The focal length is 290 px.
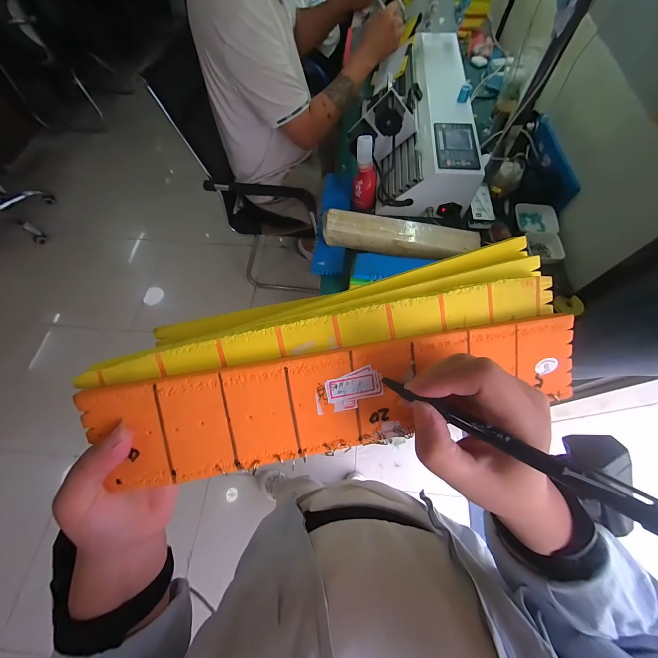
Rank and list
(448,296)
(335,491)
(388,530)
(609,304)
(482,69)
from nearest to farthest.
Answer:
1. (448,296)
2. (388,530)
3. (335,491)
4. (609,304)
5. (482,69)

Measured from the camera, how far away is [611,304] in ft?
1.609

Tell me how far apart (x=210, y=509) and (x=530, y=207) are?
1569 mm

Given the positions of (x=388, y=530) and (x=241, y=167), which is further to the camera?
(x=241, y=167)

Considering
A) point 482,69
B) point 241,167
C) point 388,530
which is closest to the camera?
point 388,530

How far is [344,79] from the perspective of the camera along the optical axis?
34.13 inches

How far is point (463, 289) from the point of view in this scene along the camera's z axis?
215 millimetres

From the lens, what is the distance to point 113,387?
184mm

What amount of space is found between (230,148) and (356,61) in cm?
48.8

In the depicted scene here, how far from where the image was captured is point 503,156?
2.596ft

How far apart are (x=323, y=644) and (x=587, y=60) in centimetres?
135.7

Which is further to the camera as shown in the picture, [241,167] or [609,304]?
[241,167]

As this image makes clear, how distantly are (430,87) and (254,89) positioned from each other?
530 millimetres

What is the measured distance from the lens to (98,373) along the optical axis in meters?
0.183

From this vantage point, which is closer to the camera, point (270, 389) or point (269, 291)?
point (270, 389)

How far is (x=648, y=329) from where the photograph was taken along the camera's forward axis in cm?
44.2

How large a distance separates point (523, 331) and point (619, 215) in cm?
60.3

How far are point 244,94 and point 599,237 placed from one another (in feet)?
3.161

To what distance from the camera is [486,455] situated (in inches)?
6.01

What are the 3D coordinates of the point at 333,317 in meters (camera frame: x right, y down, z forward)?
(0.003, -0.008, 0.201)

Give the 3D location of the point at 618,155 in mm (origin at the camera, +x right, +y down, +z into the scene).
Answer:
(578, -346, 569)

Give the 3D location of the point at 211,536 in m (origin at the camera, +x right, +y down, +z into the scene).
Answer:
(-0.483, 0.849, 1.170)

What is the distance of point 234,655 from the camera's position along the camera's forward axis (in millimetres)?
182
